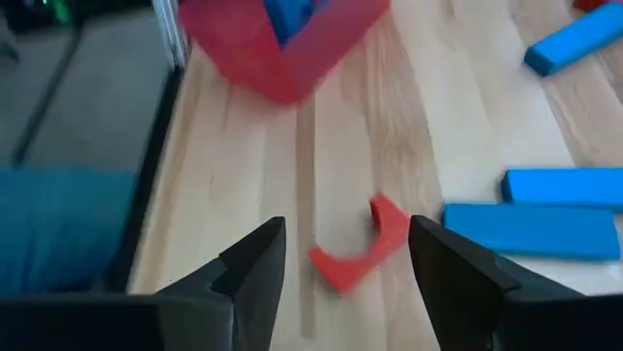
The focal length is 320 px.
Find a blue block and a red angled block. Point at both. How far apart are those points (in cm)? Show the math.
Blue block: pixel (596, 29), depth ≈ 23.3 cm
Red angled block: pixel (343, 269), depth ≈ 17.9 cm
Gap in the image plane ≈ 25.3 cm
Depth gap = 23.3 - 17.9 = 5.4 cm
Total distance = √(gap in the image plane² + depth gap²) = √(25.3² + 5.4²) = 25.9 cm
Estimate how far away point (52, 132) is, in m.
1.505
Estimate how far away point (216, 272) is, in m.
0.067
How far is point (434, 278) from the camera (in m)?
0.086
